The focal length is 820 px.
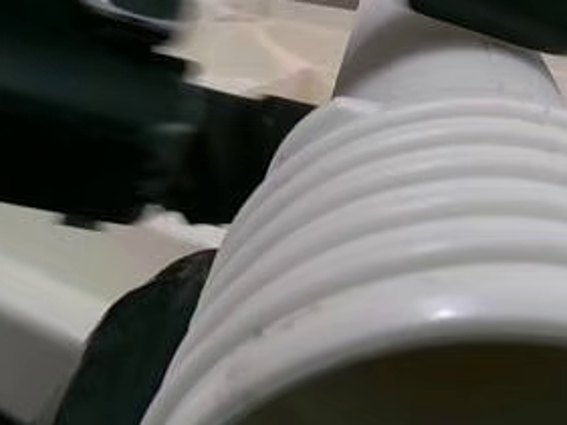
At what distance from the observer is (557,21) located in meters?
0.09

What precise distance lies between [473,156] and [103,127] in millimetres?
52

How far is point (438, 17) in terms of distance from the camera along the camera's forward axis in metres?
0.09

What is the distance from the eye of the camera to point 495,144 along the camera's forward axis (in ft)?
0.19

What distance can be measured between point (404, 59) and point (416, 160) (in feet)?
0.10

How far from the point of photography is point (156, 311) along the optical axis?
7.2 cm

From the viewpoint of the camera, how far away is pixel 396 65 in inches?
3.28

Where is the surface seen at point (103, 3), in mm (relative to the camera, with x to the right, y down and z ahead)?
(-20, -24, 94)

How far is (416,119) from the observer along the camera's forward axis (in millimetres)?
63

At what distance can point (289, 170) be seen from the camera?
0.07 metres

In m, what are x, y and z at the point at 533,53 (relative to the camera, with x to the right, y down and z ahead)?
(0.028, -0.018, 0.090)

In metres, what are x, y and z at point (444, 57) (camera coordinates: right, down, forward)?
(0.017, -0.016, 0.082)

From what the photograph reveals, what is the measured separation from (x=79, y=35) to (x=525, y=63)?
50mm

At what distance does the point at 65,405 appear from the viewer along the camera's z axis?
2.59 inches

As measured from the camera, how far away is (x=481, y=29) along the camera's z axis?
8.8 centimetres
